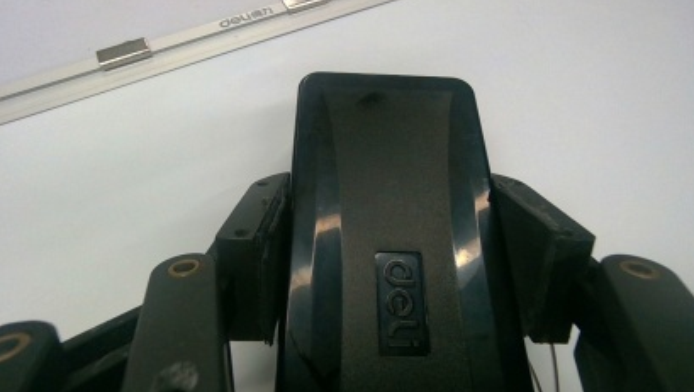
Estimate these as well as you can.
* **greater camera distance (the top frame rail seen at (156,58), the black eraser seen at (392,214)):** the top frame rail
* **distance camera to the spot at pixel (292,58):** 0.145 meters
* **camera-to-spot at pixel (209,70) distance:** 0.140 meters
